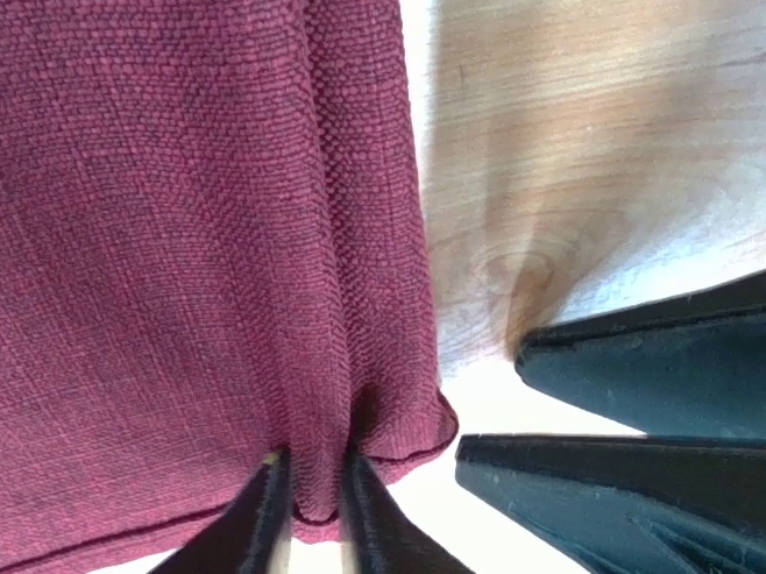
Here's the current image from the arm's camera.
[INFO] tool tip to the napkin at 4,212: 8 cm.
